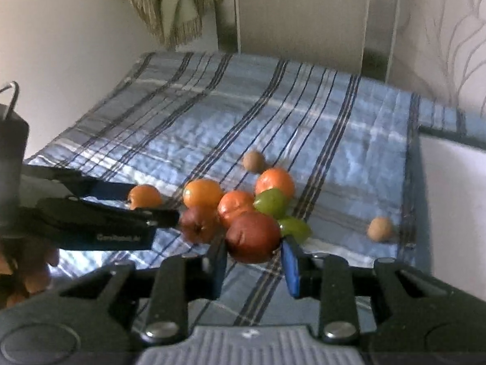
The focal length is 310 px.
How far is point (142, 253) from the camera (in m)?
0.251
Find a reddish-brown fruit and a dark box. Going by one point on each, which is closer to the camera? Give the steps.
Reddish-brown fruit: at (253, 237), depth: about 13.4 cm
Dark box: at (484, 203), depth: about 27.9 cm
Depths: 13.4 < 27.9
Answer: reddish-brown fruit
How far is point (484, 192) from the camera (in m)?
0.291
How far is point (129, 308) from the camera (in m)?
0.072
